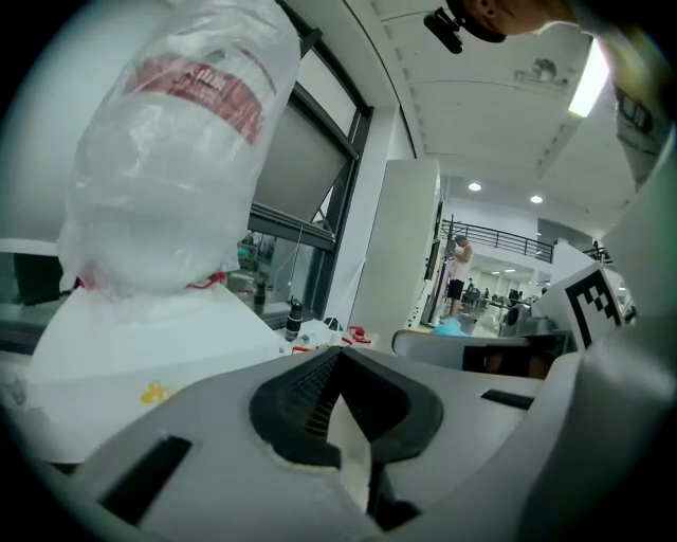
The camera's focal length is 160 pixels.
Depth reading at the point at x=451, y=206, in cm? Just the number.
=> 602
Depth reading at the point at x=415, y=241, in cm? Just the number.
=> 101
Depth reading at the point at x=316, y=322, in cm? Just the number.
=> 130
